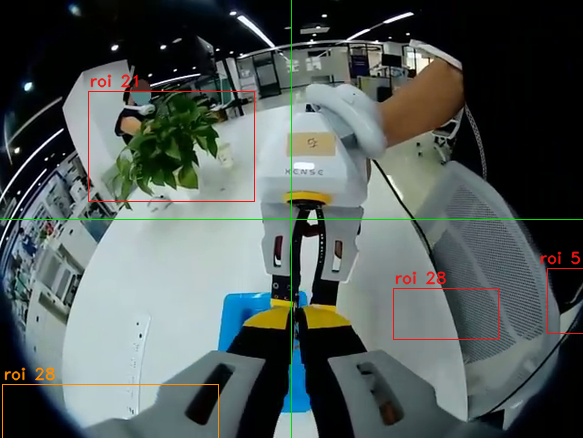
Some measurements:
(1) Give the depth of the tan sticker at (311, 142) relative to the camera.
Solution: 3.7 in.
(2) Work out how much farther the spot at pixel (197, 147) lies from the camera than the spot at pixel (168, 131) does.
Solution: 26.1 in.
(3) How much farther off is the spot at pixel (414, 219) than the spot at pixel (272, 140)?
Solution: 10.3 in.
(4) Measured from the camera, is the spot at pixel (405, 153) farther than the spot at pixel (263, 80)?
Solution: No.
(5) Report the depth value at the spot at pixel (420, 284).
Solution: 10.3 in.
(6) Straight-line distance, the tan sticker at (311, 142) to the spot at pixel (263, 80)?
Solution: 245.3 in.
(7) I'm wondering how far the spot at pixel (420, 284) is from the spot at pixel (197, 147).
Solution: 49.6 in.
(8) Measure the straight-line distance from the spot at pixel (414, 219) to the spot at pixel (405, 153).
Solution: 81.7 in.
